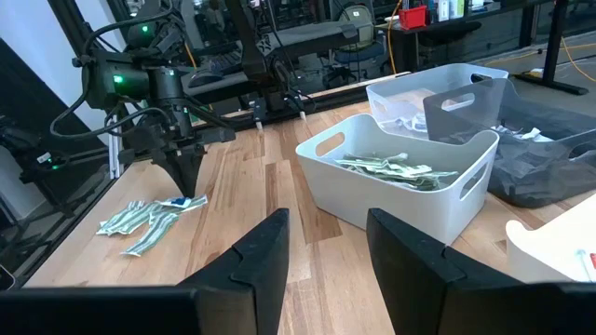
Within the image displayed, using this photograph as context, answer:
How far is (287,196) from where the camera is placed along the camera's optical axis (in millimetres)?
445

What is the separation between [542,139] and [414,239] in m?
0.440

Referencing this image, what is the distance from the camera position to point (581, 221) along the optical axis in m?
0.241

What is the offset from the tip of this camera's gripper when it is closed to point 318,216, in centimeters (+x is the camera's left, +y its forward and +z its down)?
(-0.9, 27.9, 4.3)

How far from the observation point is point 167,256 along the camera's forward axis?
378 mm

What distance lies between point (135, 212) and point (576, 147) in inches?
23.43

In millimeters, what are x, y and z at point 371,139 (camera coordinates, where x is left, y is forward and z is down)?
(-99, 443, -43)

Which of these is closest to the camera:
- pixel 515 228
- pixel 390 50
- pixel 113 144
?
pixel 515 228

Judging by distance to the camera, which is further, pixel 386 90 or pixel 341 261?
pixel 386 90

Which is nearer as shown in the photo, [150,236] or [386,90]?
[150,236]

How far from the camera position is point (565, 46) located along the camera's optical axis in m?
3.706

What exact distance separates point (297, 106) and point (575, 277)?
0.642m

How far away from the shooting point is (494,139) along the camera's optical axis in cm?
32.0

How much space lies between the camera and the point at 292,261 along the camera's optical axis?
0.325 meters

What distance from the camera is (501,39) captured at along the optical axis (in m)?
4.142

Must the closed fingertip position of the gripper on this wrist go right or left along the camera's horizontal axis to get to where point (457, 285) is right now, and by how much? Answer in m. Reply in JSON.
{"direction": "right", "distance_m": 0.019}

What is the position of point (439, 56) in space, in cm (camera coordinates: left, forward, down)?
(-154.2, 340.7, -127.0)

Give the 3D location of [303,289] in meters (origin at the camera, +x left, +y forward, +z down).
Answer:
(0.000, 0.290, 0.117)

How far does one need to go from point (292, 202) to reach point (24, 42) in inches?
103.85

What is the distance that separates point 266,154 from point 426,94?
0.342m

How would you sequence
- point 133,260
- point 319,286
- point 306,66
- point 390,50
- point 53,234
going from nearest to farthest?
1. point 319,286
2. point 133,260
3. point 53,234
4. point 390,50
5. point 306,66

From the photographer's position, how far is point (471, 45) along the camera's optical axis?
4123mm

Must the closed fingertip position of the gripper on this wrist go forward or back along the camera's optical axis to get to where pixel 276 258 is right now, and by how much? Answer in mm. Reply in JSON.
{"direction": "back", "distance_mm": 31}

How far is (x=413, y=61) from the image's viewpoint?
2855mm

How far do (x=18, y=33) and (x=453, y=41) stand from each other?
391.0 cm

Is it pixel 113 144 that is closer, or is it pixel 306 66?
pixel 113 144

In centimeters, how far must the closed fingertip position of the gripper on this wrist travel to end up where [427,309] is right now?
4.9
